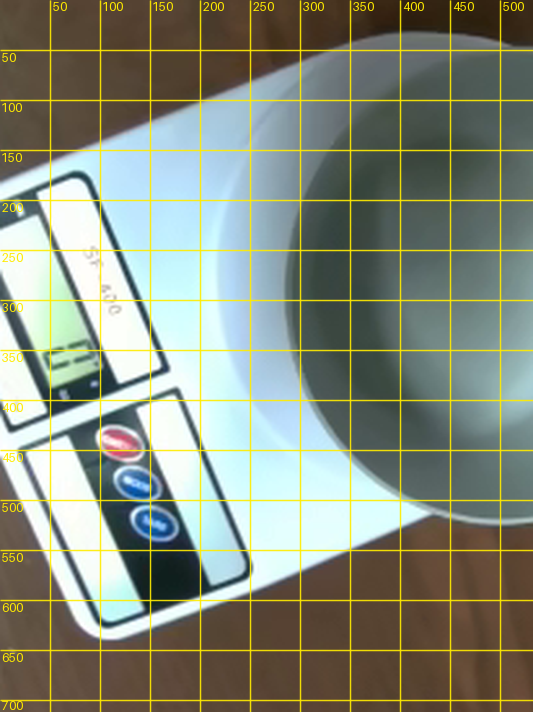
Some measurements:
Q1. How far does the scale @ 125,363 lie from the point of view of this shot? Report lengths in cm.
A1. 26.2

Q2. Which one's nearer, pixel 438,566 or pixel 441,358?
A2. pixel 441,358

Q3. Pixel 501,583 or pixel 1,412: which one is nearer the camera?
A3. pixel 1,412

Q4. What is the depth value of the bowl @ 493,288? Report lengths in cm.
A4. 25.8

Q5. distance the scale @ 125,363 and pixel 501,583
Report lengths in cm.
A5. 16.3

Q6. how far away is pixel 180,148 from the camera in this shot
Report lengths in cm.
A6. 25.2

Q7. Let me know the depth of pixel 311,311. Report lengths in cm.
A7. 23.8

